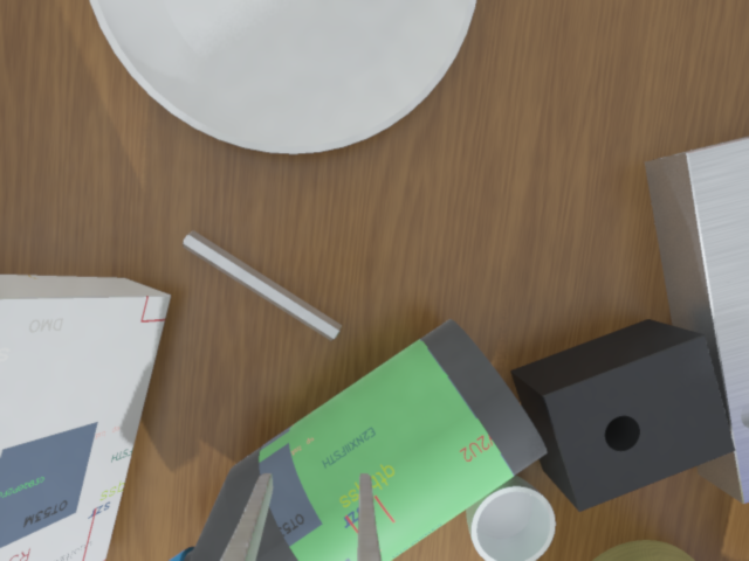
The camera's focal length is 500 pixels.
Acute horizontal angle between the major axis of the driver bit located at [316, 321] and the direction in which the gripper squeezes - 34°
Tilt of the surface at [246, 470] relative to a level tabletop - 79°
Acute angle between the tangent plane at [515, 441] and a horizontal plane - 14°
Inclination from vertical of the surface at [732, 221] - 90°
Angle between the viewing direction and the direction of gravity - 8°
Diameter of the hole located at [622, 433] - 0.6 inches
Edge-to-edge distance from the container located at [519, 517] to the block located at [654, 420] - 0.3 inches
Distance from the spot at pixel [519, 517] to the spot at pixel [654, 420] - 3.2 inches
